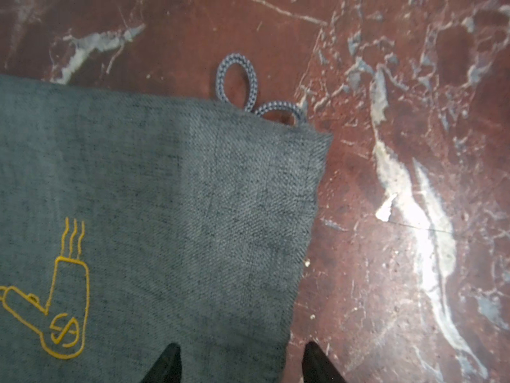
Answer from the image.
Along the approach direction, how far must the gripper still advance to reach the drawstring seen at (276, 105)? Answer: 5.3 cm from the fingertips.
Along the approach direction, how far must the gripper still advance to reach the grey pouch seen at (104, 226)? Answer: 4.3 cm from the fingertips.
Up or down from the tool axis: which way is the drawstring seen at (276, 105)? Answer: You'd move up.
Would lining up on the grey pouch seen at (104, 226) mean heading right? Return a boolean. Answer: false
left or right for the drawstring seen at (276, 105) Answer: I'm going with right.
